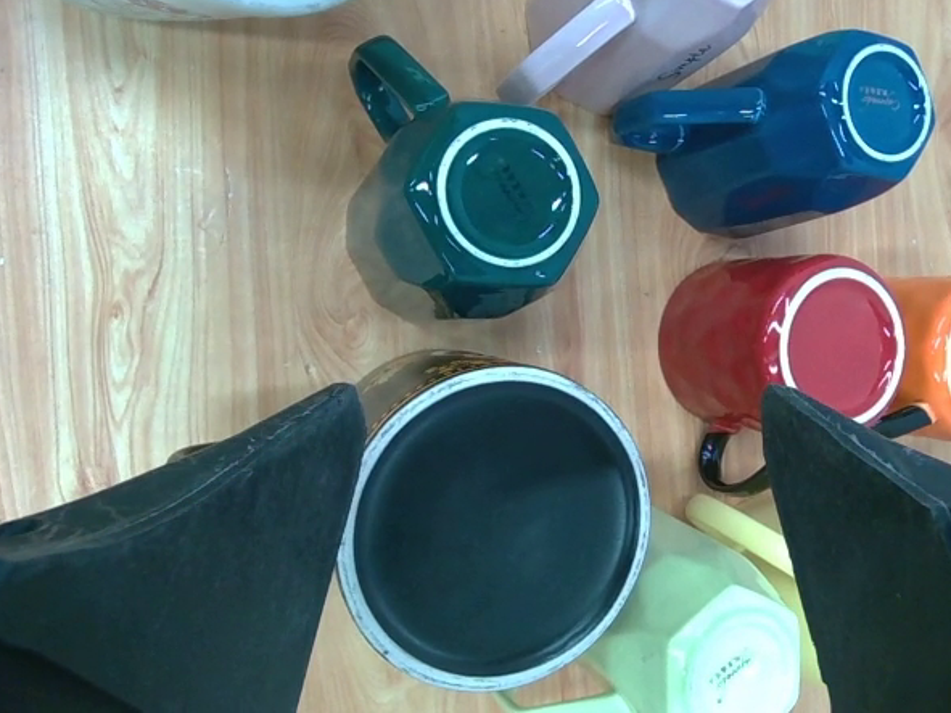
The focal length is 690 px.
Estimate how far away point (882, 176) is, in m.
0.276
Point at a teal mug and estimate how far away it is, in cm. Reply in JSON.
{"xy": [472, 210], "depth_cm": 21.2}
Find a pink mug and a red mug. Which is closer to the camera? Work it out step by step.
Pink mug: at (642, 5), depth ≈ 25.8 cm
Red mug: at (786, 319), depth ≈ 28.7 cm
Depths: 25.8 < 28.7
Answer: pink mug
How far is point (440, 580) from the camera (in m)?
0.210
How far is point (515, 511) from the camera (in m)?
0.220
